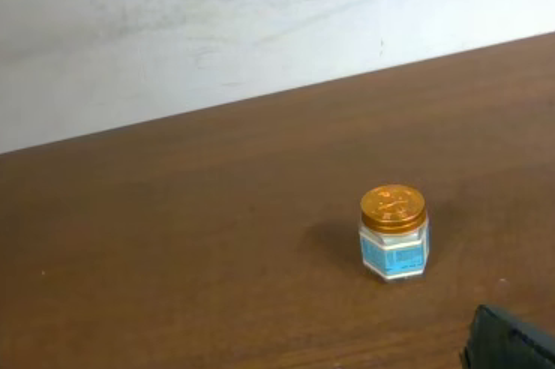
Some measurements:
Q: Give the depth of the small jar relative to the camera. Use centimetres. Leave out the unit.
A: 30.2
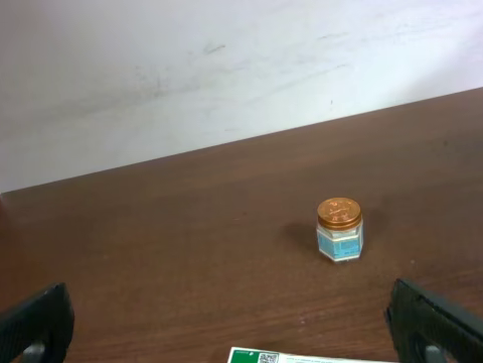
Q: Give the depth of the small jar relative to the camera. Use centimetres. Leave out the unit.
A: 29.9
